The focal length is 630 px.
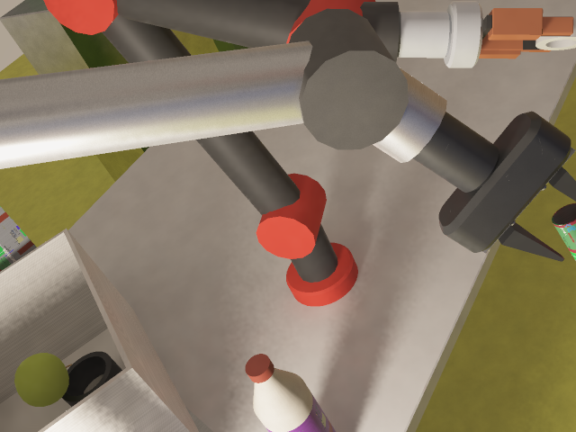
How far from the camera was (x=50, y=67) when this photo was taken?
2158mm

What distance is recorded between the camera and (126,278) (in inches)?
51.05

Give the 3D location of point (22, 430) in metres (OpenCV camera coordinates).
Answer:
(-0.450, 0.364, 1.081)

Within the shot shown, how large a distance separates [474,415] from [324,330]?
0.735 metres

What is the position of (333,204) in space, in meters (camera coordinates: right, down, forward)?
(0.088, -0.022, 1.217)

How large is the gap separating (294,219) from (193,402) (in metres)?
0.333

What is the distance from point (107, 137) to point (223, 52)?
94 millimetres

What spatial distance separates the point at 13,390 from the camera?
3.788ft

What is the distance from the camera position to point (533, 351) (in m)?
1.596

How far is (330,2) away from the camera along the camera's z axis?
67.1 centimetres

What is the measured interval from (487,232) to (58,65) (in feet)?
6.418

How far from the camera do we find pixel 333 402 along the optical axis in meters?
0.889

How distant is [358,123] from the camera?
42.5 cm

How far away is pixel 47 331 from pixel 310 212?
54.5 centimetres

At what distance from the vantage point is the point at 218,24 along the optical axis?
2.344 ft

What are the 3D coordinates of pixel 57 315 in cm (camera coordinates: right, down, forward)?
(-41.0, 17.7, 113.5)

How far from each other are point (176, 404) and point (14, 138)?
616mm

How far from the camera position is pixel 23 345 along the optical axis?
3.700 ft
